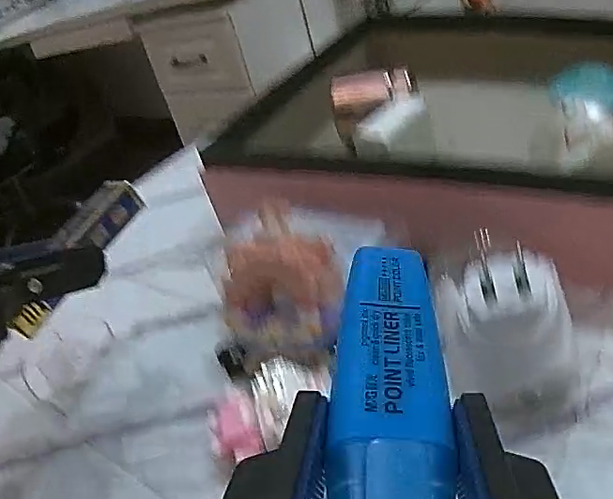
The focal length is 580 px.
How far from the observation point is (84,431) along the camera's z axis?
25.6 cm

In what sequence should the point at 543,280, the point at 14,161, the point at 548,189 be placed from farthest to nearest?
the point at 14,161
the point at 548,189
the point at 543,280

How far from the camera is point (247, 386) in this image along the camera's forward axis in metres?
0.26

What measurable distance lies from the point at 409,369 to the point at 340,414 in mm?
18

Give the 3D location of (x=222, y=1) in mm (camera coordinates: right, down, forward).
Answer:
(-190, -525, 1152)

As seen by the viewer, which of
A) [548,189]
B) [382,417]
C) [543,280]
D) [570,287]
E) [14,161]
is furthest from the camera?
[14,161]

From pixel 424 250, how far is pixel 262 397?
11.5 cm

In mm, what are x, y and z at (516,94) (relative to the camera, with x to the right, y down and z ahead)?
(156, -118, 406)

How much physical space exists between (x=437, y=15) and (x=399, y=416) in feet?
1.35

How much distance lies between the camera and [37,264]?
21.1 centimetres

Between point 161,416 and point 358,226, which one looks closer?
point 161,416

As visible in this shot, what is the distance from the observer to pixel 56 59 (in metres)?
2.04

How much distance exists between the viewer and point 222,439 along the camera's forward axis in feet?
0.71

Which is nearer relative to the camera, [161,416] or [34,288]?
[34,288]

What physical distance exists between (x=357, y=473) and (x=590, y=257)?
190 mm

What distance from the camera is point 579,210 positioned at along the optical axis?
0.747ft

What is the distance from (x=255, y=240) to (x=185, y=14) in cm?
111.7

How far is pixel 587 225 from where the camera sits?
0.23 meters

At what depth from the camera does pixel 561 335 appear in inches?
7.78

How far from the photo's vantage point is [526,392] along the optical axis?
197 millimetres

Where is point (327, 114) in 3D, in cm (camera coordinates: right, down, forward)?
(1.5, -10.4, 44.0)

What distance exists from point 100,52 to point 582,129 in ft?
8.23
